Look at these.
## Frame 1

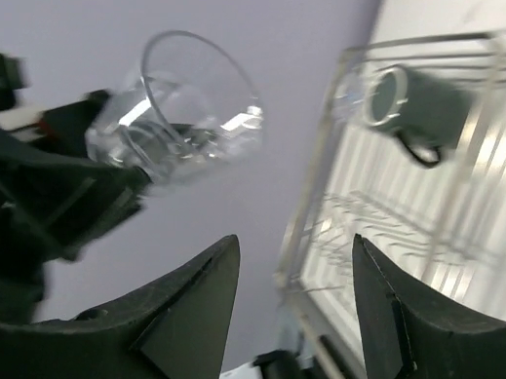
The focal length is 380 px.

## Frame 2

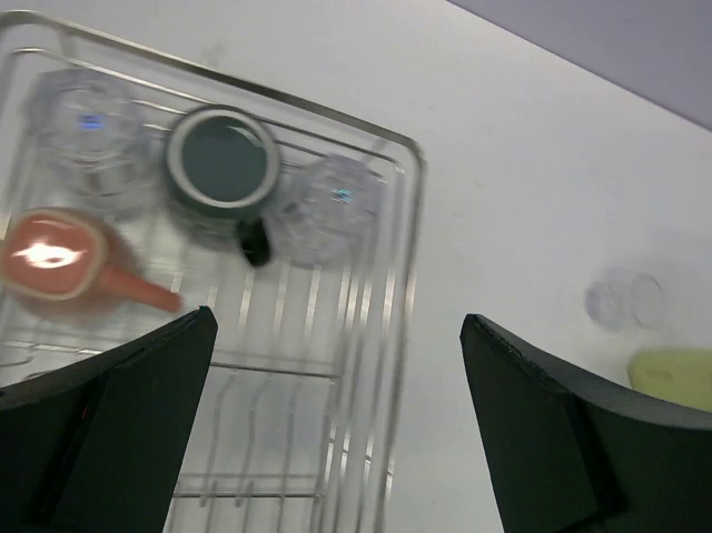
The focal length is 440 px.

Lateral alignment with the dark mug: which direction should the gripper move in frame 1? right
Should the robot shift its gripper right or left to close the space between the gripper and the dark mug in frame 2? left
